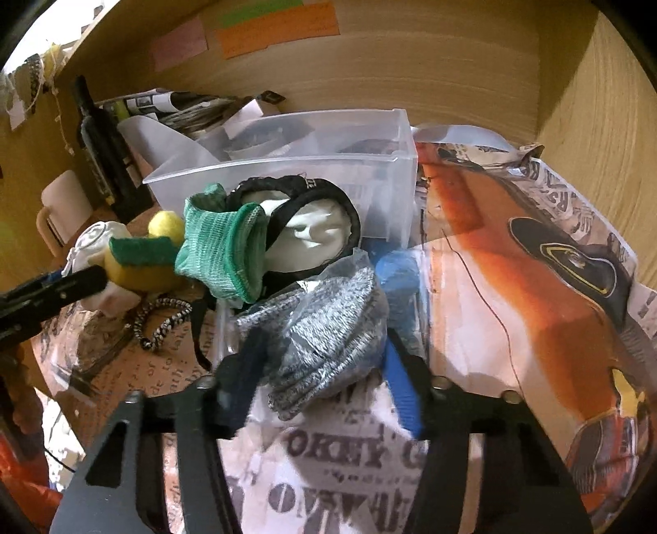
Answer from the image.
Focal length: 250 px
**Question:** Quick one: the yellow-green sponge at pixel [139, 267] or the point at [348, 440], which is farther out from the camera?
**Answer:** Farther: the yellow-green sponge at pixel [139, 267]

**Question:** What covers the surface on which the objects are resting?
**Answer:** Printed newspaper sheets

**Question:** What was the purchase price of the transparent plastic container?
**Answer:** The photo cannot show its price.

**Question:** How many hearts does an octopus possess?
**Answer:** Three hearts

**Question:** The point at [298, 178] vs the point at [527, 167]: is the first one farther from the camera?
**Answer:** No.

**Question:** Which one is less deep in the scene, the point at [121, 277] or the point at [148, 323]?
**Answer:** The point at [121, 277] is closer.

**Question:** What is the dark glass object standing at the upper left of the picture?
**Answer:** Bottle

